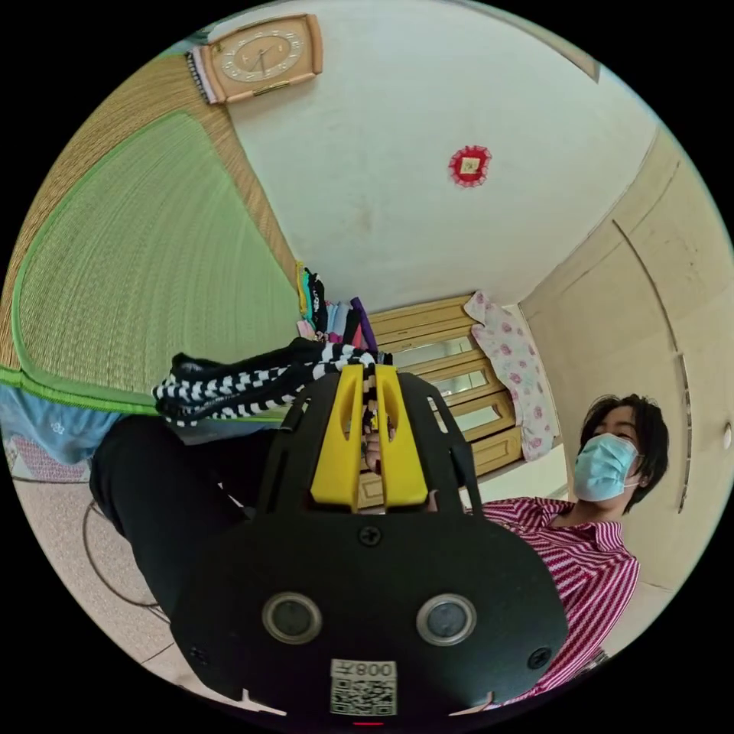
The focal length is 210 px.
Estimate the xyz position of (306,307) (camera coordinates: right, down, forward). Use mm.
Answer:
(-405, -418, 1295)

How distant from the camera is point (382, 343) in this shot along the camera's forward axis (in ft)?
7.435

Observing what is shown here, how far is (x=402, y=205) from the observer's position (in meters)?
1.119

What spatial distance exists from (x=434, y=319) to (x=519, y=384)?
3.852ft

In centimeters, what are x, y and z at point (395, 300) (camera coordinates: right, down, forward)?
(27.5, -79.4, 223.9)

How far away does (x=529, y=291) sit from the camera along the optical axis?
2644 millimetres

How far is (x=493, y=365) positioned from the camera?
6.732 feet

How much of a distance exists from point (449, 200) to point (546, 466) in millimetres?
2707

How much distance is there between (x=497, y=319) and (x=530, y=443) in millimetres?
1460

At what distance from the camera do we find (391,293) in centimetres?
210.3

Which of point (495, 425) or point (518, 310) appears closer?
point (495, 425)

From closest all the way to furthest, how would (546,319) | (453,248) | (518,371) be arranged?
(453,248)
(518,371)
(546,319)

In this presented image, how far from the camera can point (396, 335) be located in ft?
7.495

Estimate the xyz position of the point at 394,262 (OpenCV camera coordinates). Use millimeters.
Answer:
(207, -934, 1667)

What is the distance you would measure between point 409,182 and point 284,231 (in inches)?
32.35

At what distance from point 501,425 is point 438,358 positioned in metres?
0.977

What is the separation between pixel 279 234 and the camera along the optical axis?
3.329 feet

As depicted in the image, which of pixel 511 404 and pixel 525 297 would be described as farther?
pixel 525 297

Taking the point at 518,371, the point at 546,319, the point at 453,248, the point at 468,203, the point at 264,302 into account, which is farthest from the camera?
the point at 546,319

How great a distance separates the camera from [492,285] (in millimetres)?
2314

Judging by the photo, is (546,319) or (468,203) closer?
(468,203)

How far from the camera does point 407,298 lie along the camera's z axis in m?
2.269

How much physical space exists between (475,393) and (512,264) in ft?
5.033
